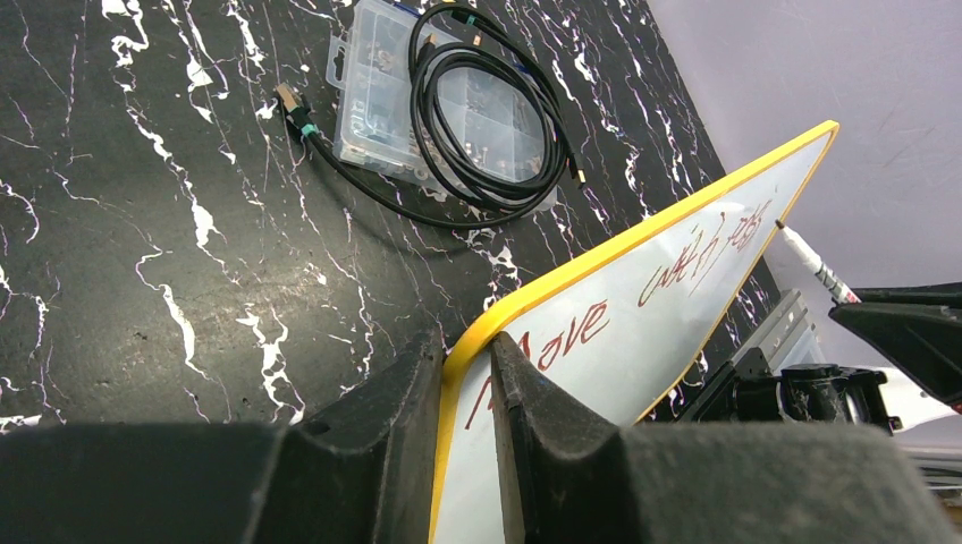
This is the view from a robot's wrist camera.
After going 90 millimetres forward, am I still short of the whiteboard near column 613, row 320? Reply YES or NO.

NO

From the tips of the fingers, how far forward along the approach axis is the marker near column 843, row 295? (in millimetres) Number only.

115

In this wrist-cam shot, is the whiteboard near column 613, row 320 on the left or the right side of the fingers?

right

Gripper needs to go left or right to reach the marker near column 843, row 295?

right

